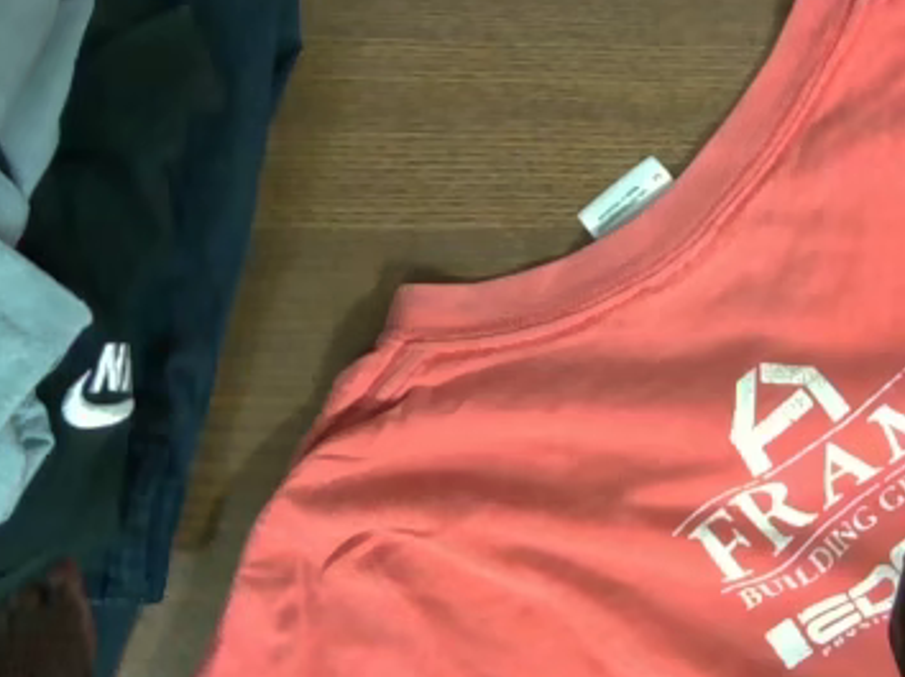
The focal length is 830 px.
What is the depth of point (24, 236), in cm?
22.6
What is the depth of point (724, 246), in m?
0.28
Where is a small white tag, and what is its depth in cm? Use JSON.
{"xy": [612, 210], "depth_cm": 28.4}
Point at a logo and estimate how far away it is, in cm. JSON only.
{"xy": [90, 415], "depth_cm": 23.6}
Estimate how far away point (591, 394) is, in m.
0.28
